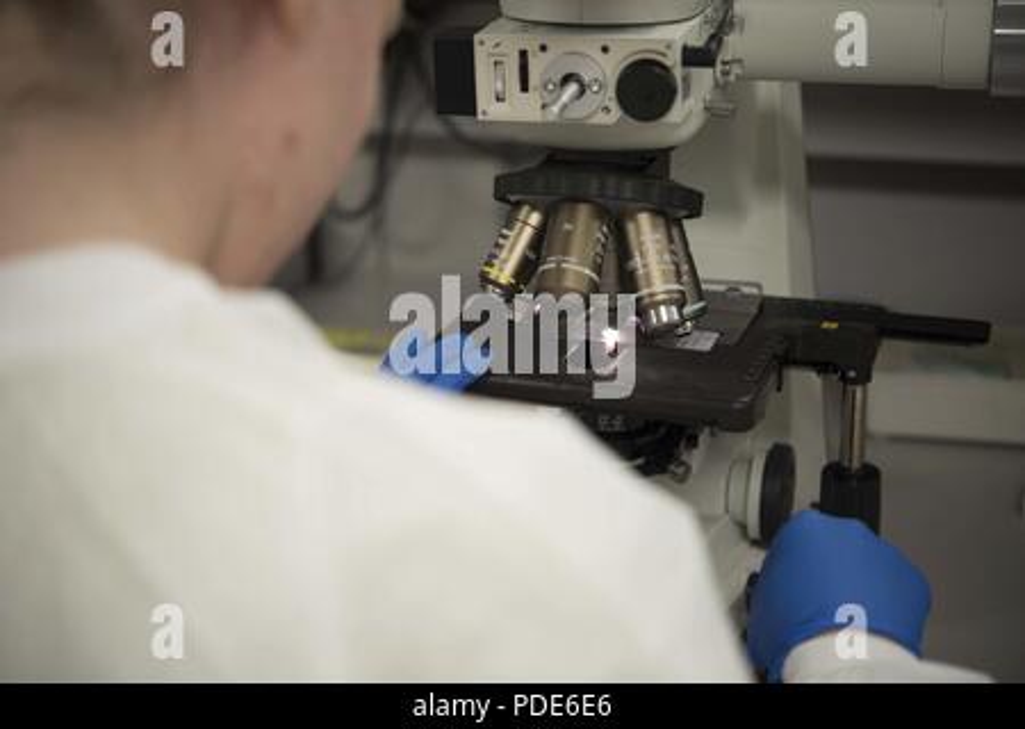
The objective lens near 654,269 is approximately 27 mm in width.
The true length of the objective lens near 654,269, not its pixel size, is 61 mm.
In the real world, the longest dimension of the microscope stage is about 257 mm.
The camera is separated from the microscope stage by 1114 mm.
